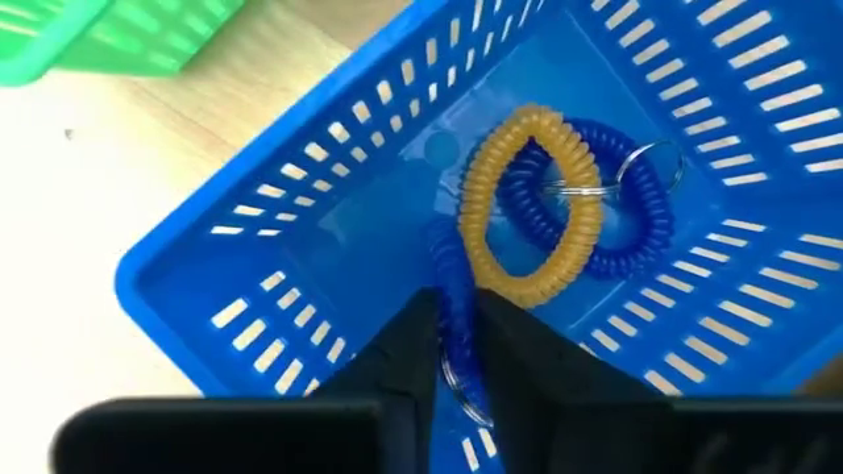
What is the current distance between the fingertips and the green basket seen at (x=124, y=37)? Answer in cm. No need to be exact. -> 10 centimetres from the fingertips.
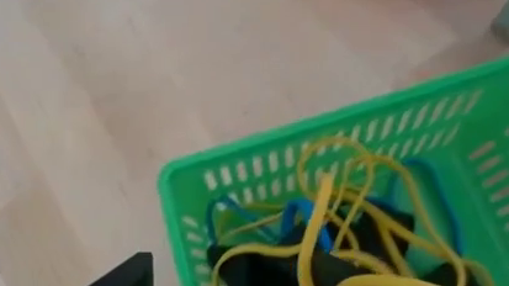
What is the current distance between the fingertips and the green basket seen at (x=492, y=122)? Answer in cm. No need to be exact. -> 14 centimetres from the fingertips.
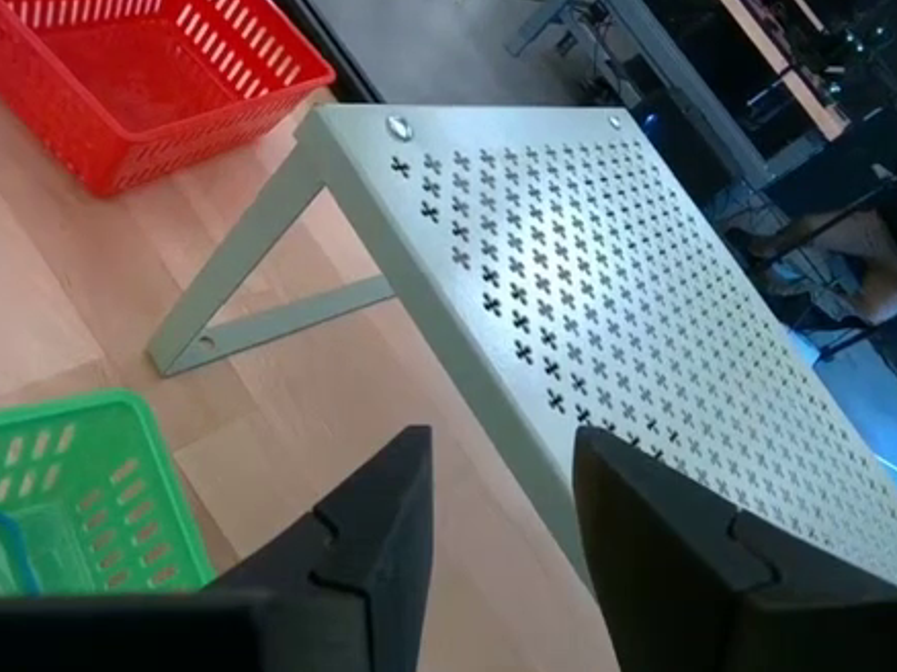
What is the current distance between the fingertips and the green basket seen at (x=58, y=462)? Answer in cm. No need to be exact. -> 17 centimetres from the fingertips.
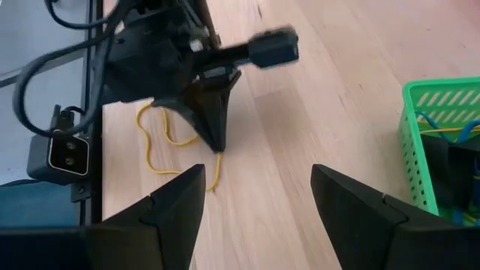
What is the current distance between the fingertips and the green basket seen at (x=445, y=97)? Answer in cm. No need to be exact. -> 17 centimetres from the fingertips.
